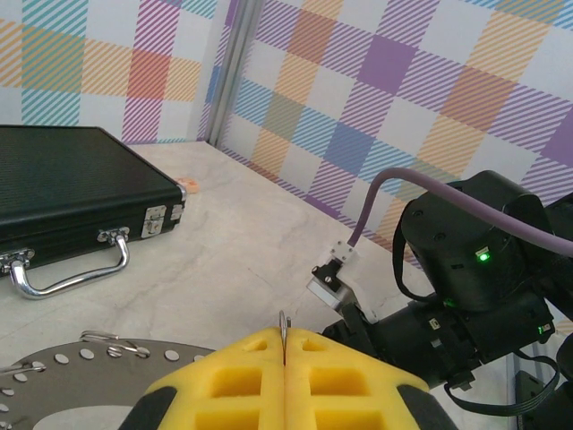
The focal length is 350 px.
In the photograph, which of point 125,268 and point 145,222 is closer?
point 125,268

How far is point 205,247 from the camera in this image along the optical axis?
463 mm

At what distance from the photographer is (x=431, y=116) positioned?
2.135 ft

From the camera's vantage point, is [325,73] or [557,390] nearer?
[557,390]

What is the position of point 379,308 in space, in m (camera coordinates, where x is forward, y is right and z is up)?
(0.479, 0.133, -0.126)

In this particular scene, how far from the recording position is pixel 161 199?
1.350 feet

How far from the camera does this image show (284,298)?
426mm

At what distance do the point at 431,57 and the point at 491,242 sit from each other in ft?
1.86

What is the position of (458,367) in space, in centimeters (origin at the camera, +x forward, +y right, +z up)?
(22.7, 11.6, -9.9)

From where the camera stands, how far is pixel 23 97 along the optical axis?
20.50 inches

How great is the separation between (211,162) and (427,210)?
58.0 cm

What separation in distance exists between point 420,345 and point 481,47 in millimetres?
570

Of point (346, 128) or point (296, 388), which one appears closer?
point (296, 388)

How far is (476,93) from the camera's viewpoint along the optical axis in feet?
1.99

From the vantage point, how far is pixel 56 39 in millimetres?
521

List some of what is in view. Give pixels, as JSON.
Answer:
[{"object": "keyring", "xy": [282, 324]}]

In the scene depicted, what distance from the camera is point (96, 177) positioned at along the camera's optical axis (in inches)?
15.32

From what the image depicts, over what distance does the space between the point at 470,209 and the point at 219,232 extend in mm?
379
